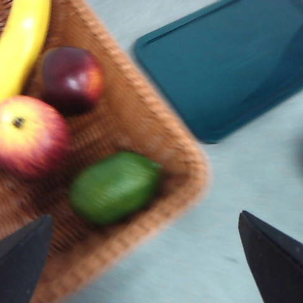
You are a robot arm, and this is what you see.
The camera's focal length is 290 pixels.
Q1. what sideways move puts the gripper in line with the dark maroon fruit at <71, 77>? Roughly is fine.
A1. Left by 3 inches.

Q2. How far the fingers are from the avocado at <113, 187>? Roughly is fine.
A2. ~5 inches.

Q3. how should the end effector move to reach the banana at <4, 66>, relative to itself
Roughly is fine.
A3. Left by 6 inches, up by 2 inches and forward by 8 inches.

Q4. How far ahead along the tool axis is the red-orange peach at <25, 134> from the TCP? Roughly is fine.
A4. ~5 inches.

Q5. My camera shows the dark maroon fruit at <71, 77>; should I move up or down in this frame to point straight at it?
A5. Up.

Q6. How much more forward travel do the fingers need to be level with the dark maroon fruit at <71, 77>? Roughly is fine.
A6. ~7 inches.

